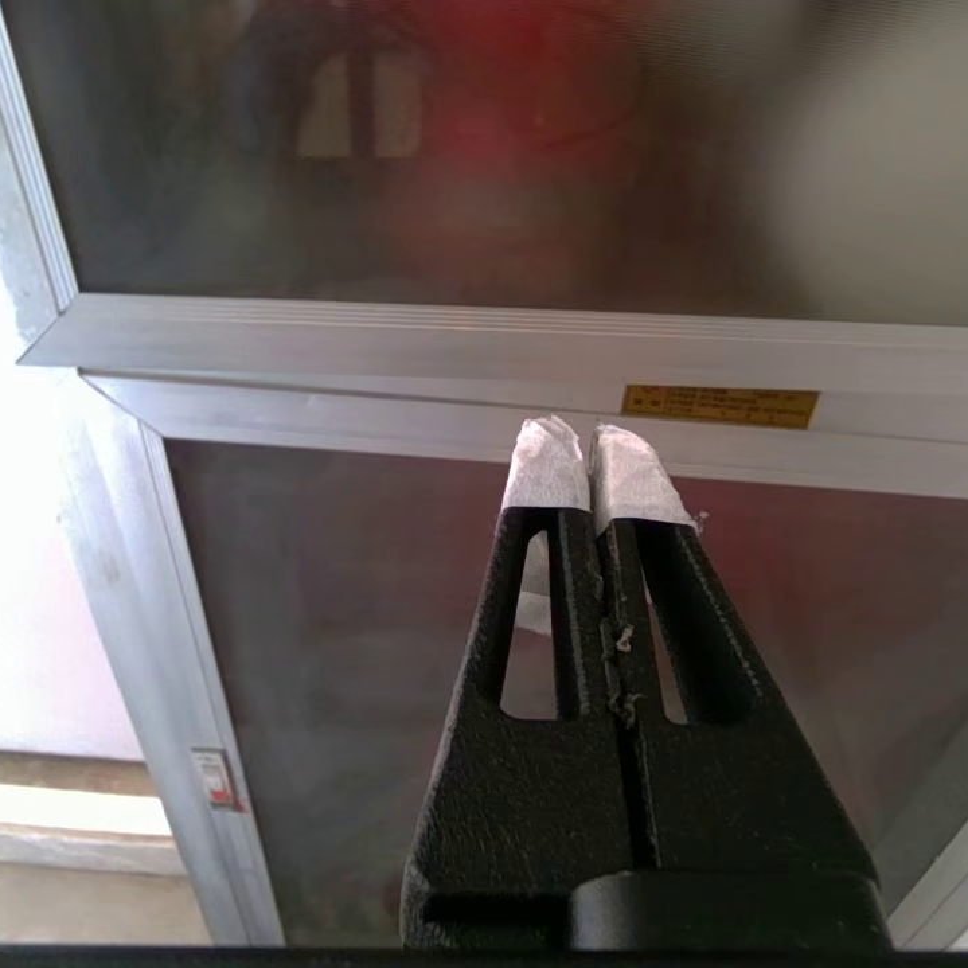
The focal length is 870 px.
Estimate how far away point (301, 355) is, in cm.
40.1
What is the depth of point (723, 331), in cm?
38.7
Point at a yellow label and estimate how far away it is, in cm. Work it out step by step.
Pixel: (718, 405)
Opposite edges: (623, 402), (815, 410)
Size in the image = √((815 − 623)² + (410 − 402)²) = 192 px
Real size ≈ 8.9 cm
Depth = focal length × real size / size in the image = 870 × 8.9 / 192 = 40.3 cm
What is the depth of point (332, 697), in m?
0.58
